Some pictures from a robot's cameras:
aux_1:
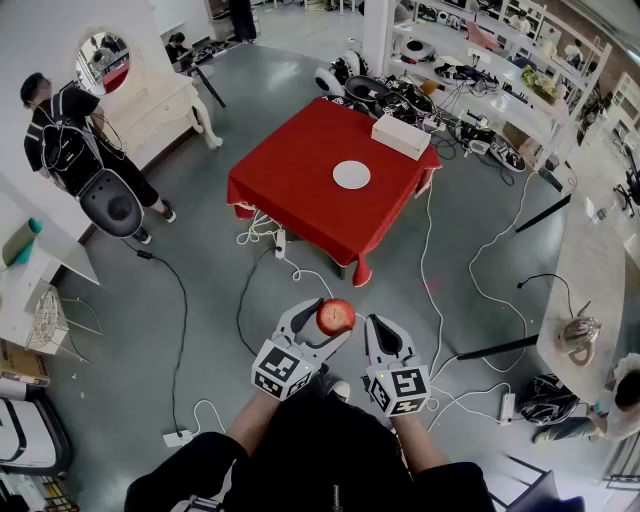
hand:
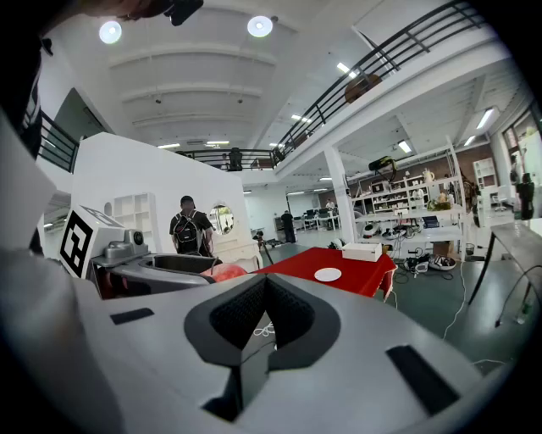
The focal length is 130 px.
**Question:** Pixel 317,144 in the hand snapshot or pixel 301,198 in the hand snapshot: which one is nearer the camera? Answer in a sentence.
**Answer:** Looking at pixel 317,144 in the hand snapshot and pixel 301,198 in the hand snapshot, what sits nearer the lens is pixel 317,144 in the hand snapshot.

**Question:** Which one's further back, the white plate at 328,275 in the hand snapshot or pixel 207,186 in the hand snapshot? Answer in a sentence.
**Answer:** Out of the white plate at 328,275 in the hand snapshot and pixel 207,186 in the hand snapshot, the one further from the camera is pixel 207,186 in the hand snapshot.

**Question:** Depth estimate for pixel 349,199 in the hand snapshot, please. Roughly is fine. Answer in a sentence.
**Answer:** Pixel 349,199 in the hand snapshot is at a depth of 2.4m.

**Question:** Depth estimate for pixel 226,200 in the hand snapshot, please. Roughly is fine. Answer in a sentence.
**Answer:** From the look of it, pixel 226,200 in the hand snapshot is 2.4m from the camera.

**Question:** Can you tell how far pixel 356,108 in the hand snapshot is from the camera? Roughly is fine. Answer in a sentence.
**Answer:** The photo places pixel 356,108 in the hand snapshot at a depth of 1.6m.

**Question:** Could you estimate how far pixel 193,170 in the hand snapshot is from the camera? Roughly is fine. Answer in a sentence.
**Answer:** The depth of pixel 193,170 in the hand snapshot is 2.2m.

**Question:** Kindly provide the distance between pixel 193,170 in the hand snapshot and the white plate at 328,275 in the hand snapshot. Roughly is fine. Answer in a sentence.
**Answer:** The Euclidean distance from pixel 193,170 in the hand snapshot to the white plate at 328,275 in the hand snapshot measures 2.6m.

